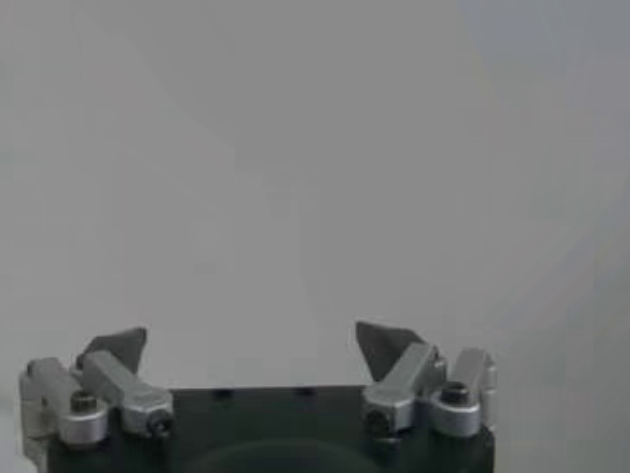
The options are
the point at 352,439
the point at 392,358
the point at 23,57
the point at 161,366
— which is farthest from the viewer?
the point at 161,366

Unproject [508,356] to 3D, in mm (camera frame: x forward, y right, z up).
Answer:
(445, 141, -88)

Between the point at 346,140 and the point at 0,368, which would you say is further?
the point at 0,368

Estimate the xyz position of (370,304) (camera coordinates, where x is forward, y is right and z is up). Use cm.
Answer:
(43.8, 4.0, -5.1)

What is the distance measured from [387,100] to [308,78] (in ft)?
0.187

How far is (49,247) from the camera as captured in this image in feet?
1.426

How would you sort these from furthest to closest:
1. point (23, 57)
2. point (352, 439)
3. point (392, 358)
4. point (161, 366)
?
point (161, 366), point (23, 57), point (392, 358), point (352, 439)

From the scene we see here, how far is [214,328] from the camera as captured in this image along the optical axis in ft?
1.468

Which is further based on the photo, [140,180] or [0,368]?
[0,368]

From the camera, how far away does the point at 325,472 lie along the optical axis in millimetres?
136

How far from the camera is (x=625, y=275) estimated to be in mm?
428

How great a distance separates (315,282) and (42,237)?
8.67 inches

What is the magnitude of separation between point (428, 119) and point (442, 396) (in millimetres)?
266

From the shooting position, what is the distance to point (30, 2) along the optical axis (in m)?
0.384

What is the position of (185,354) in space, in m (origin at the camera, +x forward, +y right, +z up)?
(0.453, -0.105, -0.095)

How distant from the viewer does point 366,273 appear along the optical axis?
1.417ft

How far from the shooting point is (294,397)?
17.5cm

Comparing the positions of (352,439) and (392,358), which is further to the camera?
(392,358)

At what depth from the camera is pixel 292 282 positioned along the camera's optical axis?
435 mm

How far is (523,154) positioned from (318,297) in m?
0.176

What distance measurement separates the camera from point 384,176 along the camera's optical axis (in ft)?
1.356

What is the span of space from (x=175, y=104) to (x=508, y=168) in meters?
0.238

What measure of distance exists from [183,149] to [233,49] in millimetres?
81
